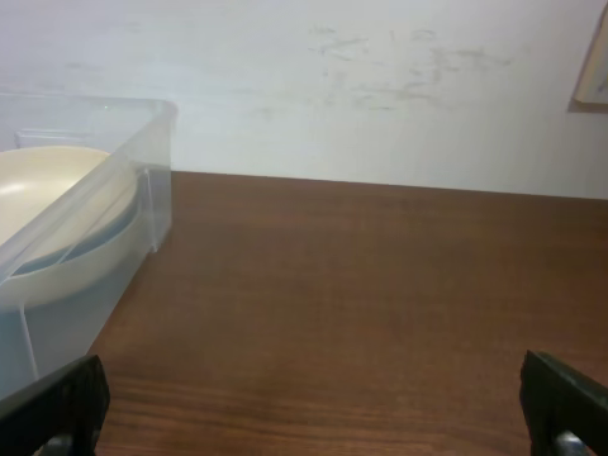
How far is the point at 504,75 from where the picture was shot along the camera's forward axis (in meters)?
0.53

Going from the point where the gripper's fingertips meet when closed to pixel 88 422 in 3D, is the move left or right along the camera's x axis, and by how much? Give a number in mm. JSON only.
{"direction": "left", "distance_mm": 47}

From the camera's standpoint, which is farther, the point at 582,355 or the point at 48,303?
the point at 582,355

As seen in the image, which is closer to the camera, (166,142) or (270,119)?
(166,142)

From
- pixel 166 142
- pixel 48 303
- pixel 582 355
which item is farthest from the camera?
pixel 166 142

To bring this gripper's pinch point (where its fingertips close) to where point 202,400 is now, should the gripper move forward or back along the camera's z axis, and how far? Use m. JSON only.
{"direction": "forward", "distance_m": 0.189}

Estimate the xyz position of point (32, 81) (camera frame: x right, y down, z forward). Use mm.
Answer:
(-391, -210, 585)

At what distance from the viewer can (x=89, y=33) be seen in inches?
21.65

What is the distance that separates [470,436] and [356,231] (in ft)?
0.88

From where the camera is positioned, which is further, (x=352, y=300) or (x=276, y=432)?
(x=352, y=300)

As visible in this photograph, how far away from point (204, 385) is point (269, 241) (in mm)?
201

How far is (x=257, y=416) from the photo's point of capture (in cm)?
27.5

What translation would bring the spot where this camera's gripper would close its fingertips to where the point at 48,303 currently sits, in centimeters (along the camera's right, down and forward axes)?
(-16.0, 1.3, 16.1)

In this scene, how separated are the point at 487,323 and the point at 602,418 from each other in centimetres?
32.6

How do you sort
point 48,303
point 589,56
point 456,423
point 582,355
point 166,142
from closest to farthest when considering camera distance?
point 48,303 → point 456,423 → point 582,355 → point 166,142 → point 589,56

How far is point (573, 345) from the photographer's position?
0.34m

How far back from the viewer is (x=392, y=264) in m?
0.44

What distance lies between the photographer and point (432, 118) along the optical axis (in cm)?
57.0

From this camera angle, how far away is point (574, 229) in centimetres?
52.5

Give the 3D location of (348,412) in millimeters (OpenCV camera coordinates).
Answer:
(31, 126, 281)

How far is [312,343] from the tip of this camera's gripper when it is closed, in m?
0.25

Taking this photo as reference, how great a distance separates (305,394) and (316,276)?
0.14m

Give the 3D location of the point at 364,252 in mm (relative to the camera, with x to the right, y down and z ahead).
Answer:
(66, 27, 454)

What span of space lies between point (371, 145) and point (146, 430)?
18.20 inches

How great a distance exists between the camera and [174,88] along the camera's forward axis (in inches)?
22.80

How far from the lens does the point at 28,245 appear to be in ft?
0.66

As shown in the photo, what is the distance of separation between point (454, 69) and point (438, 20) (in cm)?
6.4
